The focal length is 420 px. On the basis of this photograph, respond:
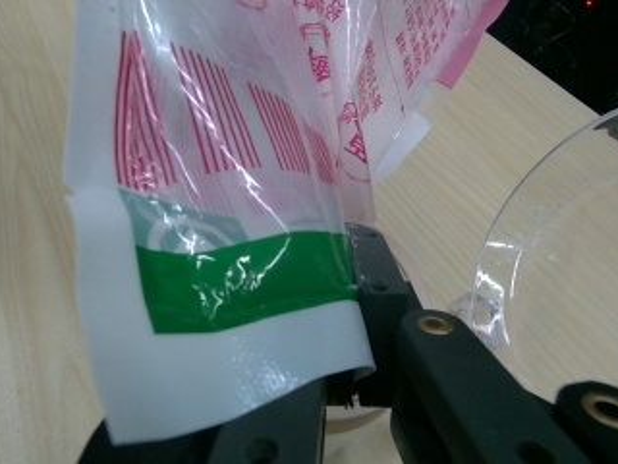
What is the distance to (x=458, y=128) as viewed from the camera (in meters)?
0.386

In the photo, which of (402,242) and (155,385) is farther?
(402,242)

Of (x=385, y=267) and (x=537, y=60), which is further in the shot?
(x=537, y=60)

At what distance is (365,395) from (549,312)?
24.3 cm

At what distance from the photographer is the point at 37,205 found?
25.0 centimetres

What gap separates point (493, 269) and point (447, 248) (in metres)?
0.158

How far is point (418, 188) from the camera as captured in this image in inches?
12.75

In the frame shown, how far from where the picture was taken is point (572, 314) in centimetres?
27.6

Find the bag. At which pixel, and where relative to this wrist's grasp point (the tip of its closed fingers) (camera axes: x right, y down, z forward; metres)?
(215, 240), offset (-0.024, -0.005, -0.038)

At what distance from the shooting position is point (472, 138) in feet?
1.245

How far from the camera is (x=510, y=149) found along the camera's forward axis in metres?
0.380

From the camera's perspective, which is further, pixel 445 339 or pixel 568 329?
pixel 568 329

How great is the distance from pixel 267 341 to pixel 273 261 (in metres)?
0.015

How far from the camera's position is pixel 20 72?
32.1cm

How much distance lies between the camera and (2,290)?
21.5 cm

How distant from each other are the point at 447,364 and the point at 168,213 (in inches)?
2.07

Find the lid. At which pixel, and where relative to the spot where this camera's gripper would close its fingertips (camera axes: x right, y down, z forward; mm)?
(591, 261), offset (202, 16, 198)

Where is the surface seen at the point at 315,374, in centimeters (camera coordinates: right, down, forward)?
(0.1, 2.3, 6.7)

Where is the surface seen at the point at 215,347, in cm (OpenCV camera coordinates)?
(-1.5, 1.8, 6.5)
